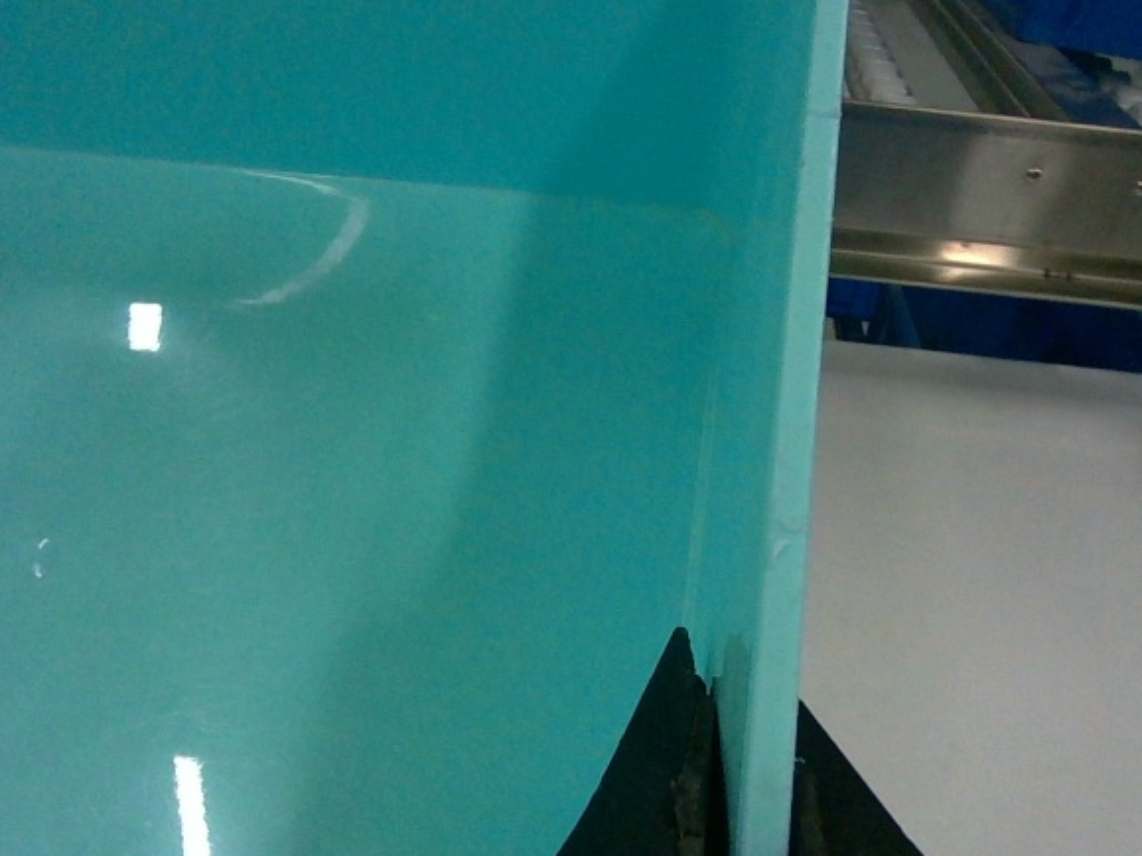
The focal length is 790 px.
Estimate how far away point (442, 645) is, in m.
0.170
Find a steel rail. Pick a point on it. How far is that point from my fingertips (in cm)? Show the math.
Where the fingertips would meet: at (714, 647), depth ≈ 10.1 cm
Steel rail: at (1042, 200), depth ≈ 46.2 cm
Ahead = object depth - fingertip depth = 46.2 - 10.1 = 36.1 cm
Right of the fingertips ≈ 22.4 cm
Down from the fingertips ≈ -18.0 cm
Straight-line distance = √(ahead² + right² + down²) = √(36.1² + 22.4² + (-18.0)²) = 46.1 cm
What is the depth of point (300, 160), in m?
0.200
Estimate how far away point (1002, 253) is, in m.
0.486
